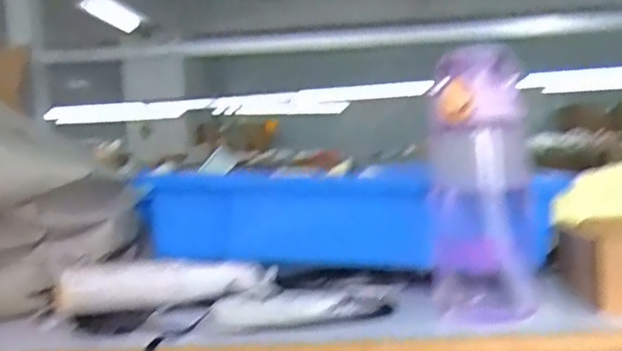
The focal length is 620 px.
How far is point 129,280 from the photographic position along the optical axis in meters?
0.512

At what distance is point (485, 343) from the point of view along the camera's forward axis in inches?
15.74

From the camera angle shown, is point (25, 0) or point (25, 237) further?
point (25, 0)

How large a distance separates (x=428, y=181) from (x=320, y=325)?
0.449 ft

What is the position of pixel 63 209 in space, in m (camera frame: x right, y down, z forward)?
(-0.206, 0.028, 0.518)

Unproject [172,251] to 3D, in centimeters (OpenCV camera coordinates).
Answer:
(-13.1, 7.2, 58.6)

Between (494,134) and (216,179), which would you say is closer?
(494,134)

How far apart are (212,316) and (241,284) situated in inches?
2.70

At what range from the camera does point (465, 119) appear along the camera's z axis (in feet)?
1.422

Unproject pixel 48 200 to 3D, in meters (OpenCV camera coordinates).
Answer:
(-0.210, 0.020, 0.498)

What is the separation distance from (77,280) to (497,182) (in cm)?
33.3

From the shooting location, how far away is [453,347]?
400 mm

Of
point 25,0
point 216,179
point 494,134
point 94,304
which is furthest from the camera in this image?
point 25,0

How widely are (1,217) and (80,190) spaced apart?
2.55 inches

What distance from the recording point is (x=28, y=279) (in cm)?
53.2

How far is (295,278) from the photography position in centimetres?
55.5

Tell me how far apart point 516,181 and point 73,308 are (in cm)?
35.2

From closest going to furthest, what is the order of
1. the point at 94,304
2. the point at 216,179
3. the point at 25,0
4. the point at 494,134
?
the point at 494,134 < the point at 94,304 < the point at 216,179 < the point at 25,0

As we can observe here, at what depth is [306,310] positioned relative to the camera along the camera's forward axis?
1.528 feet

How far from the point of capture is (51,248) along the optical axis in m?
0.532

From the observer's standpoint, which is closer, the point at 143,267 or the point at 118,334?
the point at 118,334

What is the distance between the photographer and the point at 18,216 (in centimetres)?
48.6

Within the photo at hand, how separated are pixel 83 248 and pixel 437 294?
0.307 meters
